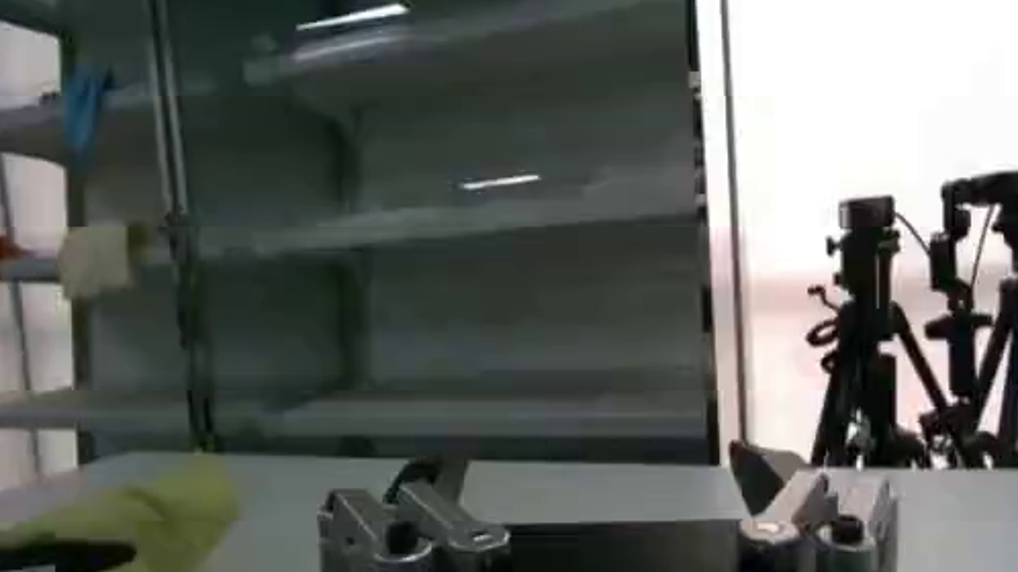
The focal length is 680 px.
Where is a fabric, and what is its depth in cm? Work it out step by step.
Position in the image: (95, 264)
Edges: (90, 225), (100, 294)
Apparent span = sqrt((100 - 90)^2 + (294 - 225)^2) = 70 px
Actual span: about 15.1 cm
Depth = focal length * actual span / apparent span = 680 * 15.1 / 70 = 146.7 cm
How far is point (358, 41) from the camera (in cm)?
122.4
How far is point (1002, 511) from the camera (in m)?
0.497
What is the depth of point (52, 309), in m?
2.416
